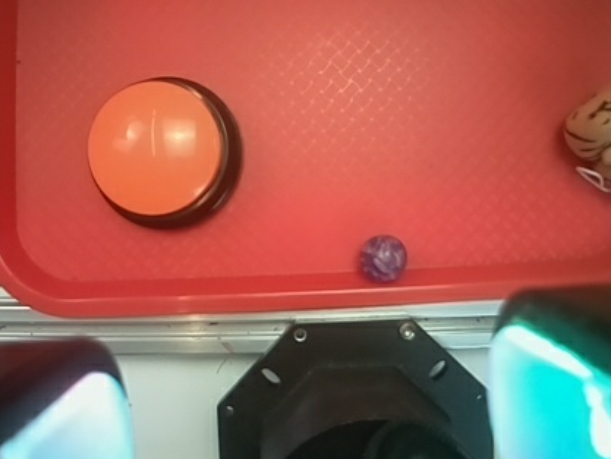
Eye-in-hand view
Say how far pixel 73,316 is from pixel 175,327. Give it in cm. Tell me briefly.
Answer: The actual distance between pixel 73,316 and pixel 175,327 is close to 5.8 cm.
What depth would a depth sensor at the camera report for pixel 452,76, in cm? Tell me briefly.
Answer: In camera coordinates, pixel 452,76 has a depth of 28.5 cm.
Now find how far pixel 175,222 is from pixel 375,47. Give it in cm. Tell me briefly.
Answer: A string stretched from pixel 375,47 to pixel 175,222 would measure 15.7 cm.
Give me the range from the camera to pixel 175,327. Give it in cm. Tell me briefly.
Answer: Measured from the camera, pixel 175,327 is 29.1 cm away.
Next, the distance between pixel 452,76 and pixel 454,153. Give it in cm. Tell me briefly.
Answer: Between pixel 452,76 and pixel 454,153, the distance is 4.7 cm.
